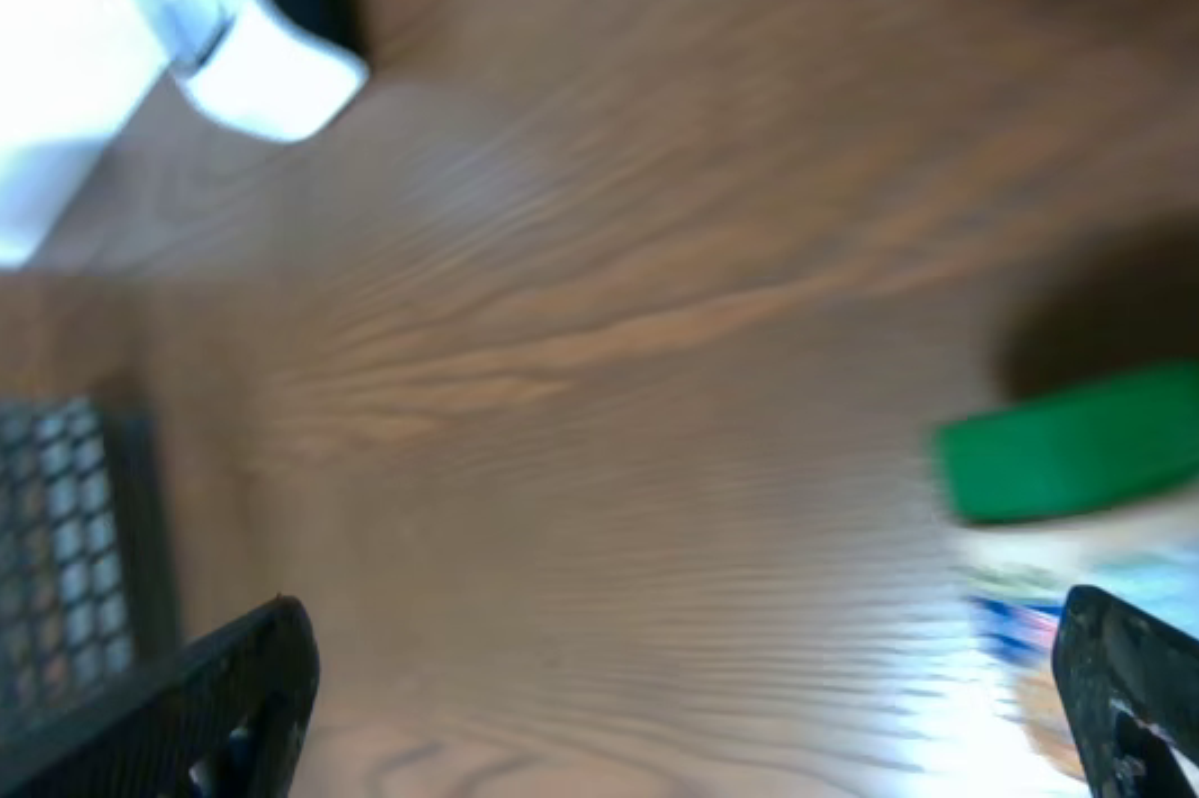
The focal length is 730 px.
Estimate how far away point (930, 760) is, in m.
0.244
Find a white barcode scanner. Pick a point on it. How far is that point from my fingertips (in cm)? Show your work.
Where the fingertips would meet: at (671, 658), depth: about 9.5 cm
White barcode scanner: at (262, 43), depth: about 36.4 cm
Forward = object depth - fingertip depth = 36.4 - 9.5 = 26.9 cm
Right of the fingertips: about -20.6 cm
Down from the fingertips: about -21.0 cm
Straight-line distance = sqrt(forward^2 + right^2 + down^2) = sqrt(26.9^2 + (-20.6)^2 + (-21.0)^2) = 39.9 cm
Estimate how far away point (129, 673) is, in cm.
63.4
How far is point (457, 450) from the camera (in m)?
0.390
